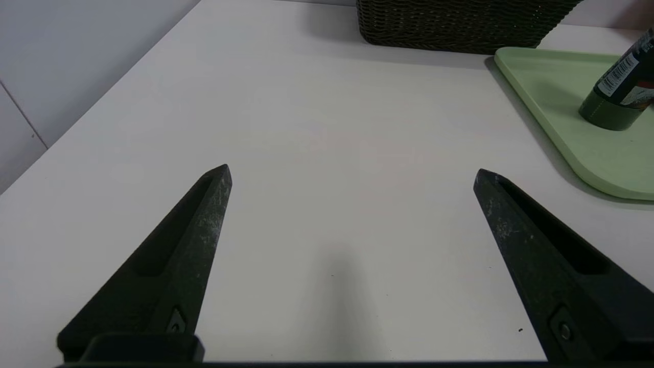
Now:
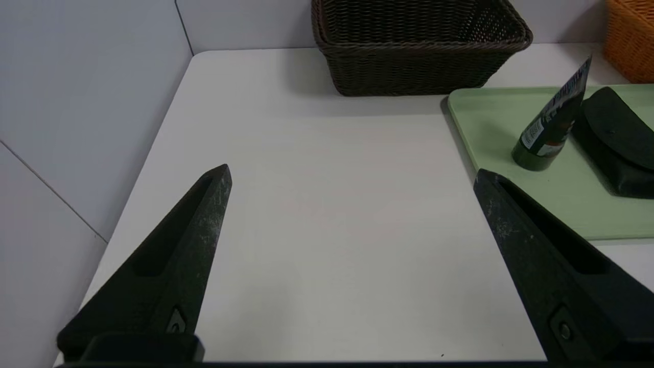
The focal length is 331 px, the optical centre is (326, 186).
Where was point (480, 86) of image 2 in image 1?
[534, 45]
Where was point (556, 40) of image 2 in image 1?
[608, 23]
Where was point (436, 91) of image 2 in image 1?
[479, 48]
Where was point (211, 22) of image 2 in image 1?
out of view
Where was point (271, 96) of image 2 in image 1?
[287, 38]
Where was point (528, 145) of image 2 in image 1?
[609, 92]
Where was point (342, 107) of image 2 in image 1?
[369, 54]
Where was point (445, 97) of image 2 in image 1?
[490, 56]
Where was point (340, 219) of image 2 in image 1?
[367, 154]
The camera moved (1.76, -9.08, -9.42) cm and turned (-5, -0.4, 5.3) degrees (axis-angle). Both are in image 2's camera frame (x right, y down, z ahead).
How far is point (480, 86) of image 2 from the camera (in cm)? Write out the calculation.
In image 1: (534, 45)
Lens distortion: small
With the camera's turn undone = (534, 45) rotated by (5, 0.4, -5.3) degrees = (531, -11)
Shift in y = -11 - 86 = -97 px
Pixels from centre = -11 - 186 = -197 px
Depth = (focal length * move down - pixels from centre * move ahead) / shift = (331 * (-9.08) - (-197) * (-9.42)) / (-97) = (-3005.48 - 1855.74) / (-97) = -4861.22 / (-97) = 50.1 cm
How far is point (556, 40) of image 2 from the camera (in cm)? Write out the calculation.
In image 1: (608, 23)
Lens distortion: small
With the camera's turn undone = (608, 23) rotated by (5, 0.4, -5.3) degrees = (608, -43)
Shift in y = -43 - 40 = -83 px
Pixels from centre = -43 - 186 = -229 px
Depth = (focal length * move down - pixels from centre * move ahead) / shift = (331 * (-9.08) - (-229) * (-9.42)) / (-83) = (-3005.48 - 2157.18) / (-83) = -5162.66 / (-83) = 62.2 cm
